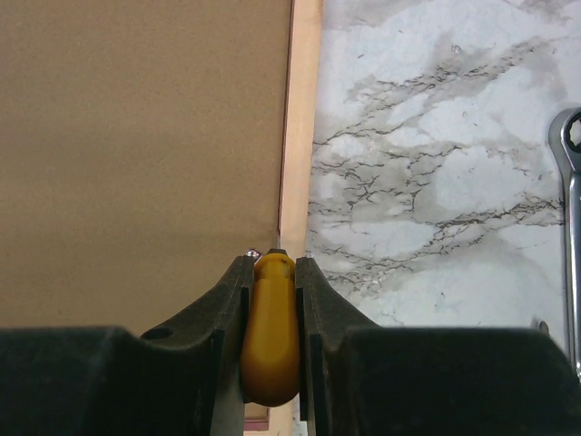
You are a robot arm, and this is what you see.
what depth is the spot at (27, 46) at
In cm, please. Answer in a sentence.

The photo places the spot at (27, 46) at a depth of 18.3 cm.

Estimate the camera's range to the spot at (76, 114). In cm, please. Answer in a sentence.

Seen from the camera, the spot at (76, 114) lies at a depth of 19.0 cm.

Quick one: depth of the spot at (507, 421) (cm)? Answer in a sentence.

The camera sees the spot at (507, 421) at a depth of 2.9 cm.

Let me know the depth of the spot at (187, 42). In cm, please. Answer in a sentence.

In camera coordinates, the spot at (187, 42) has a depth of 19.1 cm.

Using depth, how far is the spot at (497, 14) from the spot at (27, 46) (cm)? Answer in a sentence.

In the real scene, the spot at (497, 14) and the spot at (27, 46) are separated by 26.8 cm, point to point.

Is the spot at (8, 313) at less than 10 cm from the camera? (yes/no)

No.

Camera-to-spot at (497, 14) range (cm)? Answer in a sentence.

Looking through the camera, the spot at (497, 14) is about 21.6 cm away.

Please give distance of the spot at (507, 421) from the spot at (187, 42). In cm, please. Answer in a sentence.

Taking depth into account, the spot at (507, 421) and the spot at (187, 42) are 21.1 cm apart.

